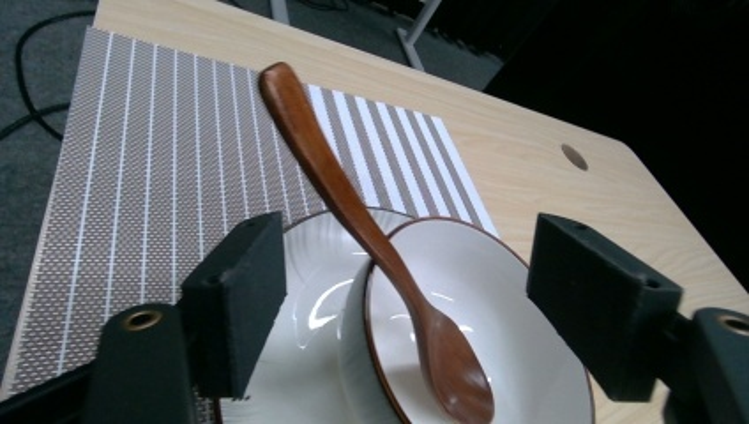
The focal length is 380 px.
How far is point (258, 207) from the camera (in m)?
0.23
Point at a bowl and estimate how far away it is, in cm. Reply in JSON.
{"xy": [469, 271], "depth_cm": 20.4}
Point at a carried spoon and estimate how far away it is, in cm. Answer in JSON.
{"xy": [451, 366], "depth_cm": 17.6}
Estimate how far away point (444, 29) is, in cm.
252.5
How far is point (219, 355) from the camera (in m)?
0.07
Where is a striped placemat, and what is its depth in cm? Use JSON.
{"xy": [177, 163], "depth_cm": 22.3}
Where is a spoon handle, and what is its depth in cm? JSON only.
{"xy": [281, 92], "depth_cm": 11.7}
